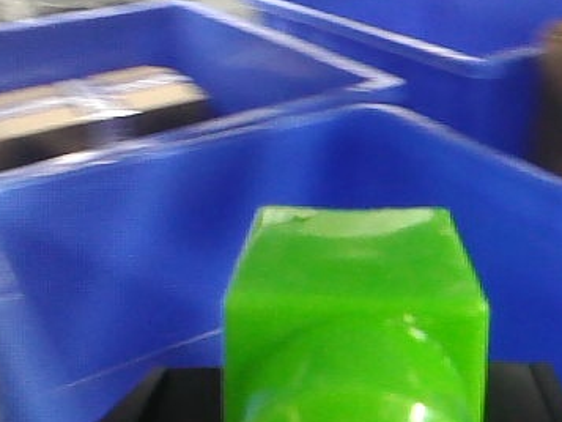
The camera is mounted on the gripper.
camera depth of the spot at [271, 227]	11.0cm
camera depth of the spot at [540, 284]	47.1cm
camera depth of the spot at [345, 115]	60.5cm
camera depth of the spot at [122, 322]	56.7cm
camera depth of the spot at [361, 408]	8.1cm
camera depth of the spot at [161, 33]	91.9cm
